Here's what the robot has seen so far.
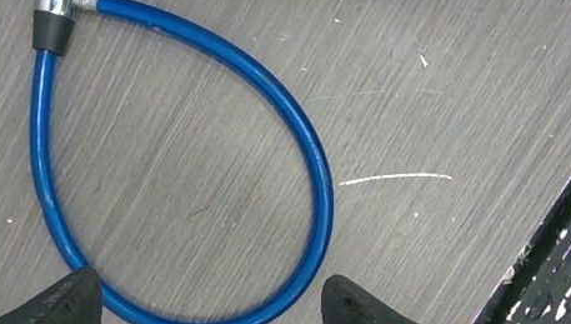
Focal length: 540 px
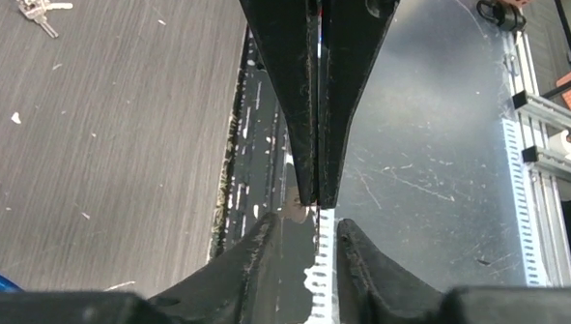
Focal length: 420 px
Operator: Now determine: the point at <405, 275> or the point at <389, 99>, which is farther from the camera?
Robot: The point at <389, 99>
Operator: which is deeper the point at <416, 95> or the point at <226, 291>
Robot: The point at <416, 95>
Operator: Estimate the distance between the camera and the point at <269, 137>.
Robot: 493 mm
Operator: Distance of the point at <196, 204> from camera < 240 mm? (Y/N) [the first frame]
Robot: N
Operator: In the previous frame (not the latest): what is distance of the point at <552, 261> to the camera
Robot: 352 mm
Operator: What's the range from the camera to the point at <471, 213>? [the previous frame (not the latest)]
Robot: 349 mm
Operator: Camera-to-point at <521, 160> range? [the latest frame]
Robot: 690 mm
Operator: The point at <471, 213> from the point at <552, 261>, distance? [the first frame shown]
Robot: 59 mm
